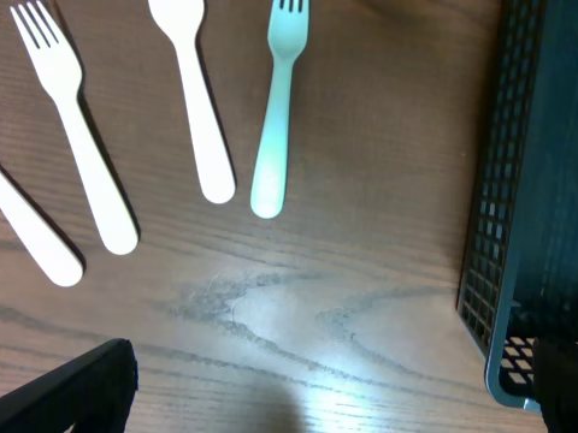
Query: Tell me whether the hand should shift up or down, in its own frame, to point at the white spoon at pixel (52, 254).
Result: down
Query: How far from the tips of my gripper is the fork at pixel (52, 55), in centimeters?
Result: 27.4 cm
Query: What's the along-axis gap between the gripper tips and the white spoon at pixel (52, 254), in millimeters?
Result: 151 mm
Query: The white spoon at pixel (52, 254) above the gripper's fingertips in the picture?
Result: yes
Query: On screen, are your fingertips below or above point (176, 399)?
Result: above
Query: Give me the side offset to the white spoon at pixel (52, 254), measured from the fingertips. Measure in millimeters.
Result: left: 197 mm
